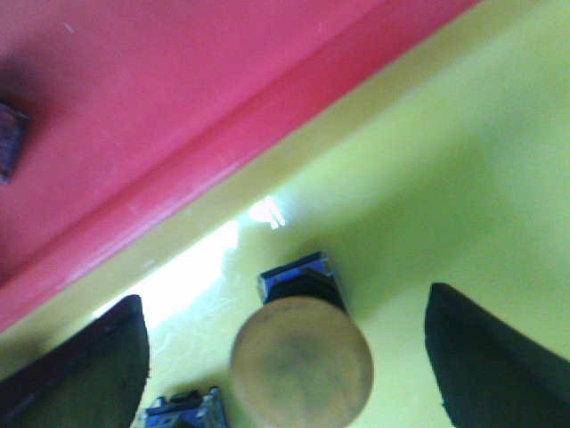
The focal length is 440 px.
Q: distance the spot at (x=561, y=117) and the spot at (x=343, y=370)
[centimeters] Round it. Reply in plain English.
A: Straight-line distance, the spot at (x=561, y=117) to the spot at (x=343, y=370): 13 cm.
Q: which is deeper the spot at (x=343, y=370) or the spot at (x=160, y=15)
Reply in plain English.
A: For the spot at (x=343, y=370) versus the spot at (x=160, y=15), the deeper object is the spot at (x=160, y=15).
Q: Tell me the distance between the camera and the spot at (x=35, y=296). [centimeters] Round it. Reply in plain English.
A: The camera depth at the spot at (x=35, y=296) is 17 cm.
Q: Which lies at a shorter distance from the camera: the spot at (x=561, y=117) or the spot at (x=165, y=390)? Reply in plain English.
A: Between the spot at (x=165, y=390) and the spot at (x=561, y=117), the nearer to the camera turns out to be the spot at (x=561, y=117).
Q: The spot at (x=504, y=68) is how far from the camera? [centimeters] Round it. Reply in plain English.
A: The camera depth at the spot at (x=504, y=68) is 17 cm.
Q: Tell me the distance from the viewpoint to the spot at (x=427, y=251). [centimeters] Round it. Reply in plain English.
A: The photo places the spot at (x=427, y=251) at a depth of 18 cm.
